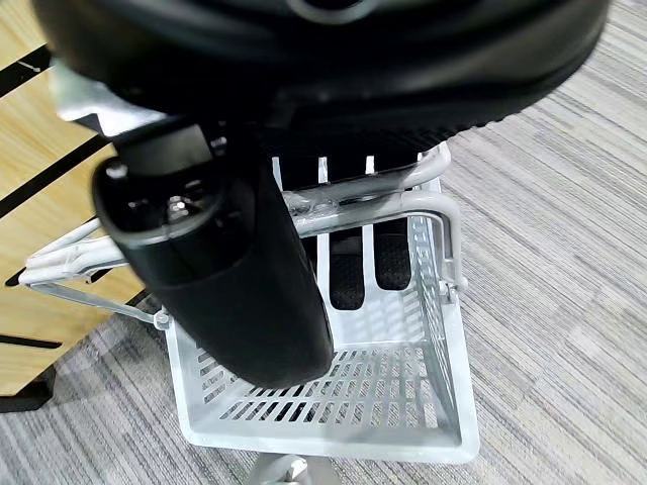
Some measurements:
[INFO] nearer item, pixel (x=608, y=216) vs pixel (x=2, y=281): Pixel (x=2, y=281).
[INFO] nearer item, pixel (x=376, y=91) vs pixel (x=236, y=401): Pixel (x=376, y=91).
[INFO] nearer item, pixel (x=513, y=204) vs pixel (x=372, y=374): Pixel (x=372, y=374).
[INFO] pixel (x=282, y=170) camera depth: 0.11m.
[INFO] est. distance pixel (x=236, y=401) to pixel (x=376, y=91): 0.36m.
[INFO] straight-line distance pixel (x=282, y=170) to pixel (x=2, y=281): 0.45m.
